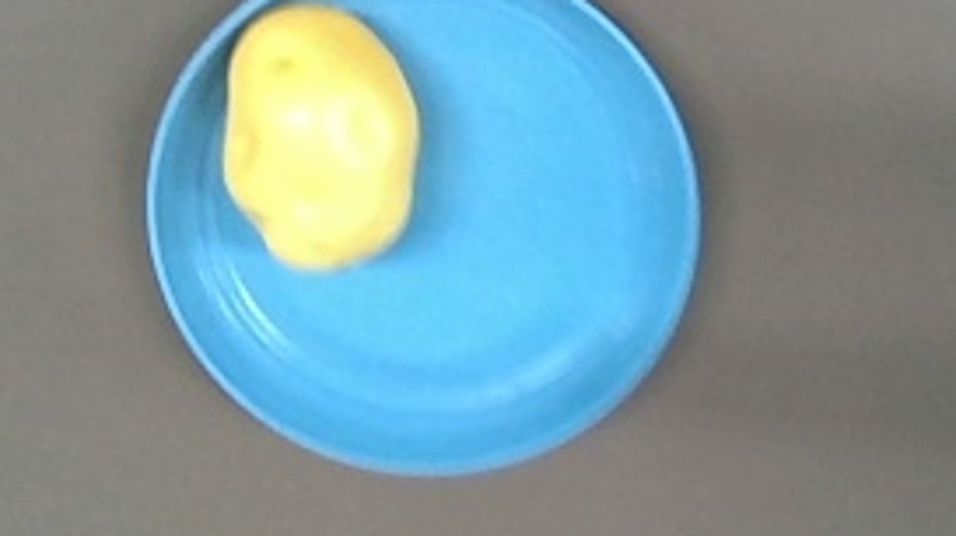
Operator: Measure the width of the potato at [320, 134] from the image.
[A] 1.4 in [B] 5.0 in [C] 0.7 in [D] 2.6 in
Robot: [D]
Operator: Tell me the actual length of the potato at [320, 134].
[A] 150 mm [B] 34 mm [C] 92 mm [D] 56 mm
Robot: [C]
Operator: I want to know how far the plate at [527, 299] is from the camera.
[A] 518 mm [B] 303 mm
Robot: [A]
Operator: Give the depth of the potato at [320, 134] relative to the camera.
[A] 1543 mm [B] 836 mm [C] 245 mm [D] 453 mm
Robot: [D]
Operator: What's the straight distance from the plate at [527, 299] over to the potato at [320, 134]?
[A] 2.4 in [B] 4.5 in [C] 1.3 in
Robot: [B]
